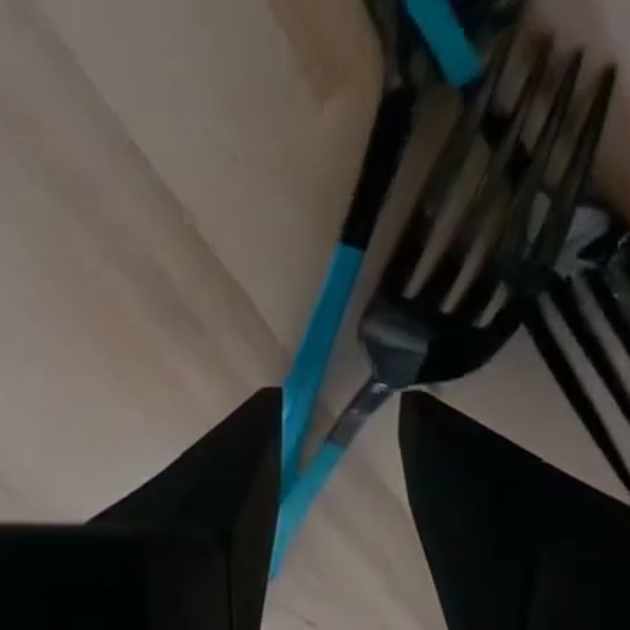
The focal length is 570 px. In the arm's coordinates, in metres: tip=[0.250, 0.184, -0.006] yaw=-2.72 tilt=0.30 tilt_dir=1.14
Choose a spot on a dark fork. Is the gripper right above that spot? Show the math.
Dark fork: at (426, 338)
Spot straight below the gripper: (356, 400)
Error right in the picture ≈ 0.012 m
Error up in the picture ≈ 0.019 m
Picture right, in the arm's axes = (cos(yaw), sin(yaw)) = (cos(-2.72), sin(-2.72)) = (-0.912, -0.409)
Picture up, in the arm's axes = (-sin(yaw), cos(yaw)) = (0.409, -0.912)
Move = error right * picture right + error up * picture up = 0.012 * (-0.912, -0.409) + 0.019 * (0.409, -0.912) = (-0.003, -0.022) m
Goal = tip + move = (0.250, 0.184) + (-0.003, -0.022) = (0.247, 0.162) m
Length of the move = sqrt((-0.003)^2 + (-0.022)^2) = 0.022 m
Lined up (within 0.02 m)? 0.022 >= 0.02, so no
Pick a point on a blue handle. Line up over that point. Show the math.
Blue handle: at (298, 501)
Spot straight below the gripper: (356, 400)
Error right in the picture ≈ -0.012 m
Error up in the picture ≈ -0.033 m
Picture right, in the arm's axes = (cos(yaw), sin(yaw)) = (cos(-2.72), sin(-2.72)) = (-0.912, -0.409)
Picture up, in the arm's axes = (-sin(yaw), cos(yaw)) = (0.409, -0.912)
Move = error right * picture right + error up * picture up = -0.012 * (-0.912, -0.409) + (-0.033) * (0.409, -0.912) = (-0.003, 0.035) m
Goal = tip + move = (0.250, 0.184) + (-0.003, 0.035) = (0.247, 0.219) m
Length of the move = sqrt((-0.003)^2 + 0.035^2) = 0.035 m
Lined up before moving (within 0.02 m)? 0.035 >= 0.02, so no
